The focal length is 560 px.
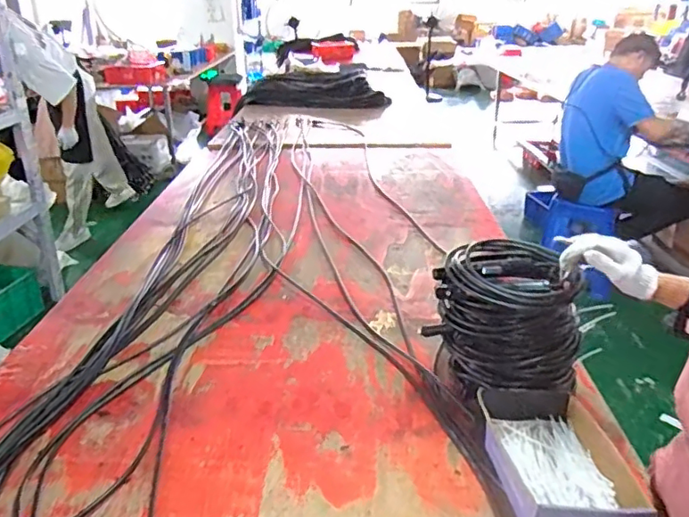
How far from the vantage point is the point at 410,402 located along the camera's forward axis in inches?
43.36

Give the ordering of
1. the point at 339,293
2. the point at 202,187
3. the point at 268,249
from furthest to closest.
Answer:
the point at 202,187 > the point at 268,249 > the point at 339,293

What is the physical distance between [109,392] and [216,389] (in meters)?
0.206

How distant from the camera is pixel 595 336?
101.55 inches

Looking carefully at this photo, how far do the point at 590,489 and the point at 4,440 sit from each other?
95.5 centimetres

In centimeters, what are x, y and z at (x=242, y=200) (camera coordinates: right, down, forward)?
(-37.0, -21.5, 201.0)

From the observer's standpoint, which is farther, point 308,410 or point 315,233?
point 315,233

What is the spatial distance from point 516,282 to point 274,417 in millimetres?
506

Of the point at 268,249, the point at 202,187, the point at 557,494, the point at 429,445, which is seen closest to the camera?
the point at 557,494

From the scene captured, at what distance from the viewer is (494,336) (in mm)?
1039

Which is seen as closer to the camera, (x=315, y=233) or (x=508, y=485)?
(x=508, y=485)

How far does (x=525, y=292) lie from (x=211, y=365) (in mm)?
641

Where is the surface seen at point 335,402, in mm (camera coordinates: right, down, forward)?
(-19, 268, 1101)

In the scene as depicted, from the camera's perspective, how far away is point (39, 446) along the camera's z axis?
0.986 m

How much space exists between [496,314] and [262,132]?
6.710 ft

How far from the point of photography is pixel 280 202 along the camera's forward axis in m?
2.015

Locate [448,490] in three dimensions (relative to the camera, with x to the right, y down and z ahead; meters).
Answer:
(0.159, 0.354, 0.922)

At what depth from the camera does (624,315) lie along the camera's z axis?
2.575 metres

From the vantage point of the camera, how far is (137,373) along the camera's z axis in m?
1.159

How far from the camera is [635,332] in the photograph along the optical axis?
8.262 ft

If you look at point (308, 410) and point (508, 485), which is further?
point (308, 410)

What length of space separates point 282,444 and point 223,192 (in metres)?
1.281

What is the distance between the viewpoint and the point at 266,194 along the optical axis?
81.61 inches
